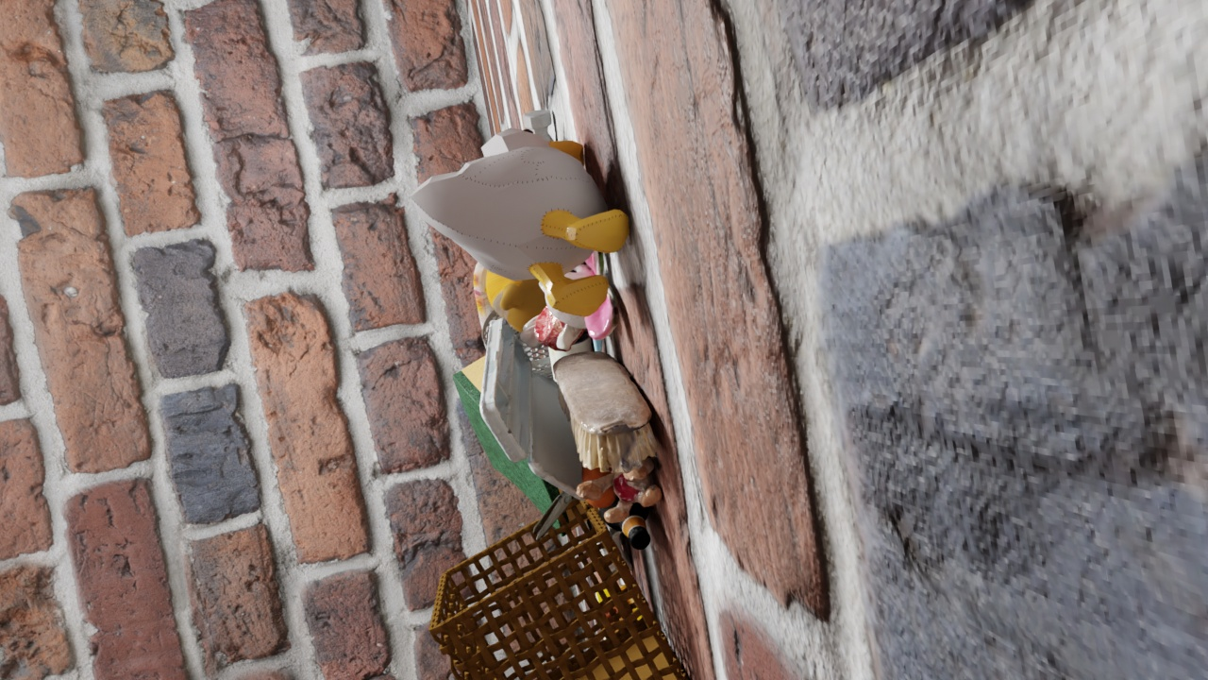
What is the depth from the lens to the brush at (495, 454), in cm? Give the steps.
Opposite edges: (463, 370), (545, 513)
Actual span across the view ≈ 24.3 cm
Span in the image = √((545 − 463)² + (513 − 370)²) = 165 px
Focal length ≈ 870 px
Depth = focal length × actual span ÷ span in the image = 870 × 24.3 ÷ 165 = 128.1 cm
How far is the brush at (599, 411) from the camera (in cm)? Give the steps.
Opposite edges: (589, 351), (627, 472)
Actual span across the view ≈ 14.1 cm
Span in the image = √((627 − 589)² + (472 − 351)²) = 127 px
Depth = focal length × actual span ÷ span in the image = 870 × 14.1 ÷ 127 = 96.6 cm
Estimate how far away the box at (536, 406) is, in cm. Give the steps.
Opposite edges: (486, 327), (580, 480)
Actual span across the view ≈ 22.0 cm
Span in the image = √((580 − 486)² + (480 − 327)²) = 180 px
Depth = focal length × actual span ÷ span in the image = 870 × 22.0 ÷ 180 = 106.3 cm
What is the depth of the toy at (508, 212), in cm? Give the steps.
Opposite edges: (416, 189), (604, 299)
Actual span across the view ≈ 22.7 cm
Span in the image = √((604 − 416)² + (299 − 189)²) = 218 px
Depth = focal length × actual span ÷ span in the image = 870 × 22.7 ÷ 218 = 90.6 cm
